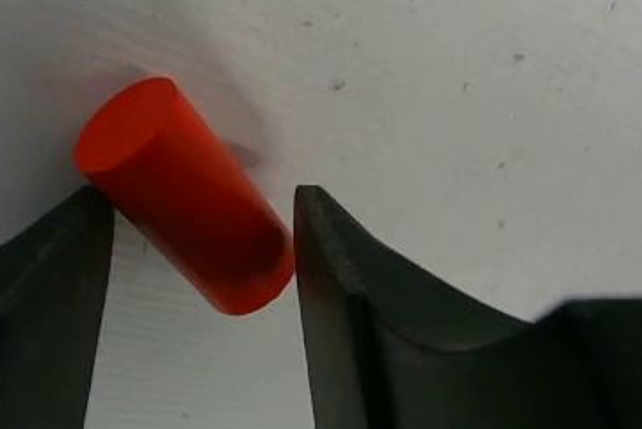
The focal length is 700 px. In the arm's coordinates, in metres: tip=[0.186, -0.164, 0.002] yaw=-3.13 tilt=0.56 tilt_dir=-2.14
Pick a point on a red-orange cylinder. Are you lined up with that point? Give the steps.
Red-orange cylinder: pixel (184, 194)
Where the gripper would land: (195, 233)
Offset right in the picture ~ -0.006 m
Offset up in the picture ~ 0.017 m
Picture right, in the arm's axes = (cos(yaw), sin(yaw)) = (cos(-3.13), sin(-3.13)) = (-1.000, -0.012)
Picture up, in the arm's axes = (-sin(yaw), cos(yaw)) = (0.012, -1.000)
Move = offset right * picture right + offset up * picture up = -0.006 * (-1.000, -0.012) + 0.017 * (0.012, -1.000) = (0.006, -0.017) m
New position = tip + move = (0.186, -0.164) + (0.006, -0.017) = (0.192, -0.181) m
Length of the move = sqrt(0.006**2 + (-0.017)**2) = 0.018 m
Lined up (within 0.02 m)? 0.018 < 0.02, so yes
